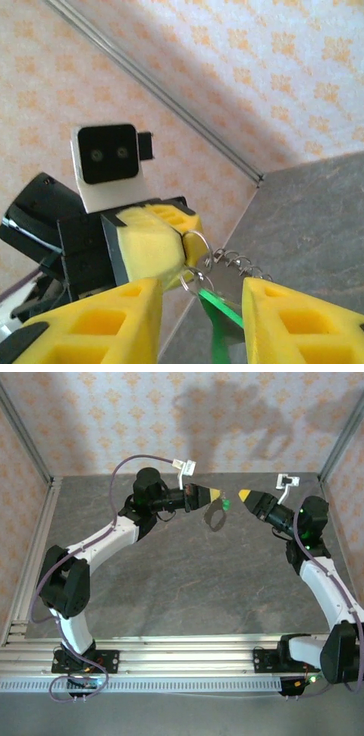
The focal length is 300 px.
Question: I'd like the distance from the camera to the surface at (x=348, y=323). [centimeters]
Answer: 6.1

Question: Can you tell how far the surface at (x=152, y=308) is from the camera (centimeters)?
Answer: 7.8

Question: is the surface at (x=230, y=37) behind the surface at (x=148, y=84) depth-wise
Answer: no

